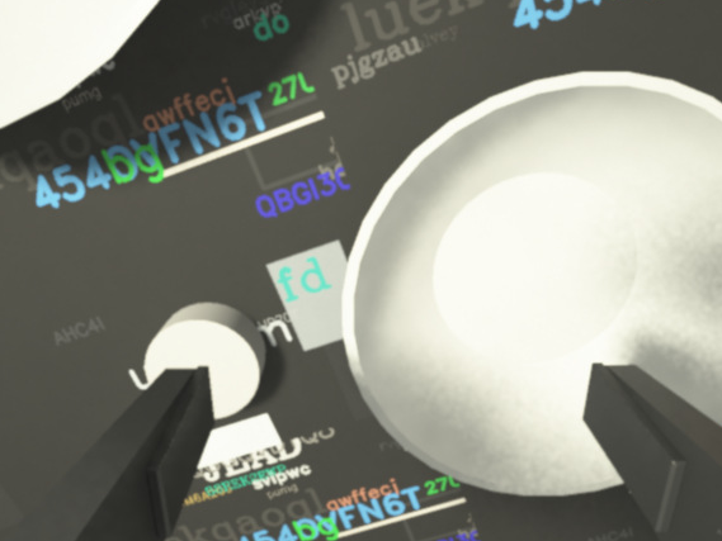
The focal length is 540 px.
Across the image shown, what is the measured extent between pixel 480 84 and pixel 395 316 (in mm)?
78

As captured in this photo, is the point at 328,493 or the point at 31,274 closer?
the point at 31,274

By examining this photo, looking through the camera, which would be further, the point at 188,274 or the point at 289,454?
the point at 289,454

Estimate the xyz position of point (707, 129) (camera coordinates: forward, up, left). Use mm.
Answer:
(142, 37, -91)

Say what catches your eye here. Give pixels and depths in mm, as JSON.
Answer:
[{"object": "cap", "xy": [213, 346], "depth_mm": 182}, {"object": "bowl", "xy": [560, 275], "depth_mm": 185}]

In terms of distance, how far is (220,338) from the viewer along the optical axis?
0.181 metres

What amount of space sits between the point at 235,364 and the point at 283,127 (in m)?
0.081

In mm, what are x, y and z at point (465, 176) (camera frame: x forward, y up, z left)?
(166, 29, -32)

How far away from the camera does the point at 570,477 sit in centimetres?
17.8

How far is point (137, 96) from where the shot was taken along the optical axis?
168 millimetres

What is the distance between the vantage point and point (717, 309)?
0.172 meters

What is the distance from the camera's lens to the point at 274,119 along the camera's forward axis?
0.560 ft

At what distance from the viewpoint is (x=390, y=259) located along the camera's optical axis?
0.167 m

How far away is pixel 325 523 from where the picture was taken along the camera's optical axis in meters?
0.228

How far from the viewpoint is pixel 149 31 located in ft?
0.530

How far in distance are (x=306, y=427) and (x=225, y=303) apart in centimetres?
6.0

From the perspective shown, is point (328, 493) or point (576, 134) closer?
point (576, 134)

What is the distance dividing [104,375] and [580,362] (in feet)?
0.576
